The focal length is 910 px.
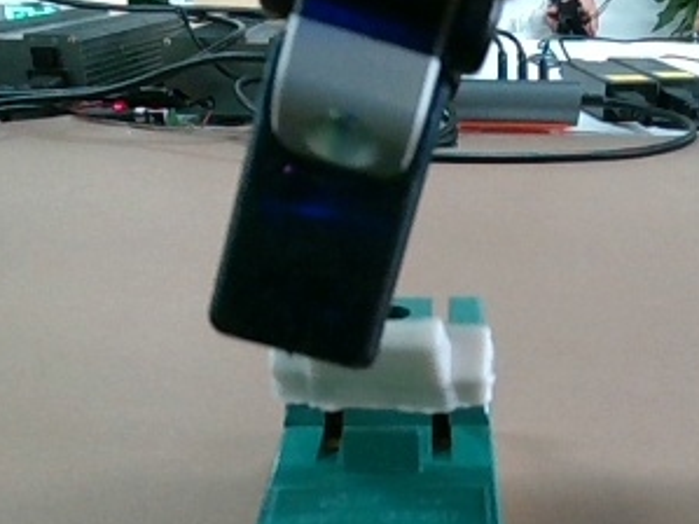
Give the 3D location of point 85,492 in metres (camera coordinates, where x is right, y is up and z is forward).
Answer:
(-0.065, -0.057, 0.228)

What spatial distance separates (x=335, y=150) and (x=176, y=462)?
0.435 feet

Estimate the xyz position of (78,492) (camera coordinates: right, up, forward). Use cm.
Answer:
(-6.6, -5.7, 22.7)

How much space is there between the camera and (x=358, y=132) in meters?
0.133

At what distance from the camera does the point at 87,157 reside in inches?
22.65

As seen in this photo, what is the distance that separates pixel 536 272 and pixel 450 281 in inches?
1.45

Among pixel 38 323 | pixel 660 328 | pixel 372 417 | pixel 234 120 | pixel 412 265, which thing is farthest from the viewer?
pixel 234 120

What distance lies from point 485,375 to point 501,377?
0.098 meters

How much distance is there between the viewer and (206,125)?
66.1 centimetres

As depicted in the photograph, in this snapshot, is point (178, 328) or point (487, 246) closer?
point (178, 328)

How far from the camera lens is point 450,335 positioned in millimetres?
183

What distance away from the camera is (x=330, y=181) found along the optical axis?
13.7cm

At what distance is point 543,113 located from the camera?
2.116 feet

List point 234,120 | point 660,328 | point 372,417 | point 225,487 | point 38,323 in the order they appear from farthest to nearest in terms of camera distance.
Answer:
point 234,120, point 38,323, point 660,328, point 225,487, point 372,417

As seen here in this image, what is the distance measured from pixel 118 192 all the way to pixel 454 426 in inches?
13.70

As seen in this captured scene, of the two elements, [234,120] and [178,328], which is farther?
[234,120]

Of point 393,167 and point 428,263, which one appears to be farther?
point 428,263

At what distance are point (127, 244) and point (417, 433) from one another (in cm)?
26.7

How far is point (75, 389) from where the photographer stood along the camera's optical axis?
11.12 inches

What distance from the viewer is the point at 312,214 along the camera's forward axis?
138mm

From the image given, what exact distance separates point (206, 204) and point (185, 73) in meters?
0.230

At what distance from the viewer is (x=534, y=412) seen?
0.835 feet

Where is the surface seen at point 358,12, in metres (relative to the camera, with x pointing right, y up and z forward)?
(0.002, 0.034, 0.130)
